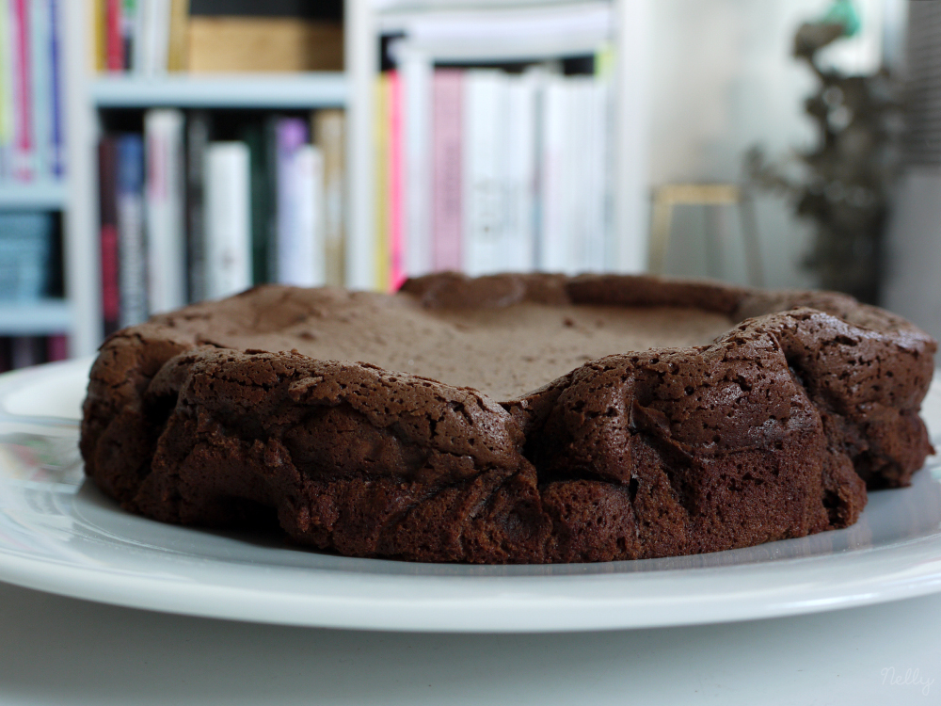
Determine the length of the chocolate cake at pixel x=509, y=419. (Unit: mm) Answer: Around 215 millimeters
